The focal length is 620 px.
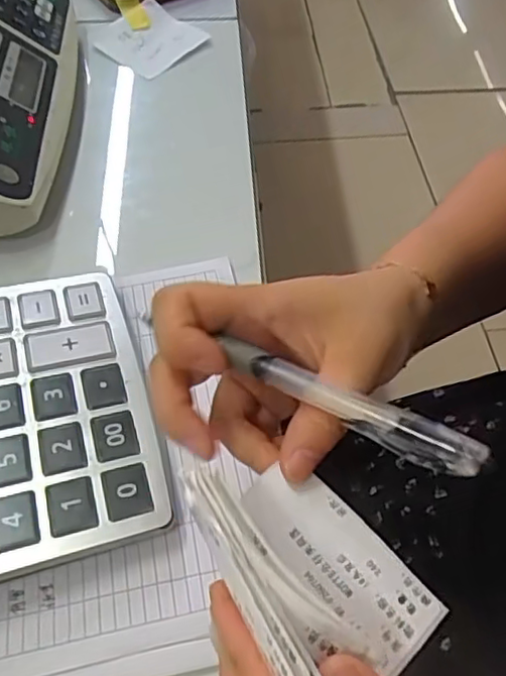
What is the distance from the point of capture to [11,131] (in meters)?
0.411

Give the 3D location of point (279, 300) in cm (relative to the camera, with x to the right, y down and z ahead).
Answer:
(1.0, -1.5, 23.8)

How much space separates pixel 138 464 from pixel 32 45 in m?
0.353

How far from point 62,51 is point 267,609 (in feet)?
1.571

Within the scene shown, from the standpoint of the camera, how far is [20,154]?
0.405m

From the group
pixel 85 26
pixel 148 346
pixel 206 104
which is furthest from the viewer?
pixel 85 26

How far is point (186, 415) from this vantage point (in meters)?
0.225

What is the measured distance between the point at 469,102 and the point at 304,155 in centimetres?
57.4

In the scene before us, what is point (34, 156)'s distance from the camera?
1.358ft

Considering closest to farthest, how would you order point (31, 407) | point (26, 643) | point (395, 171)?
1. point (26, 643)
2. point (31, 407)
3. point (395, 171)

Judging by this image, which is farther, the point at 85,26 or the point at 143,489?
the point at 85,26

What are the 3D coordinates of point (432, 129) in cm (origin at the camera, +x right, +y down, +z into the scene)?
(53.1, -61.5, 179.4)

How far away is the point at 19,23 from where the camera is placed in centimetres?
47.2

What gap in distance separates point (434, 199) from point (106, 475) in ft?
5.832

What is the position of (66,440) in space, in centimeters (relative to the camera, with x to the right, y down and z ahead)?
(-9.1, 4.9, 30.6)

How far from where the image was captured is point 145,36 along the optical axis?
0.553 m

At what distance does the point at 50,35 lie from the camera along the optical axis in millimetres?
491

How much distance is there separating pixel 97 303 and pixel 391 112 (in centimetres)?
160.3

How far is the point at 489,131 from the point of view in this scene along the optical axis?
6.241ft

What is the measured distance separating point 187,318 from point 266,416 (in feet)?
0.223

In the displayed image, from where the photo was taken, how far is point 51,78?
461 millimetres

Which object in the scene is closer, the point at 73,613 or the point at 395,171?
the point at 73,613

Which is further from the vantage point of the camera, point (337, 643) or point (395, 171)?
point (395, 171)
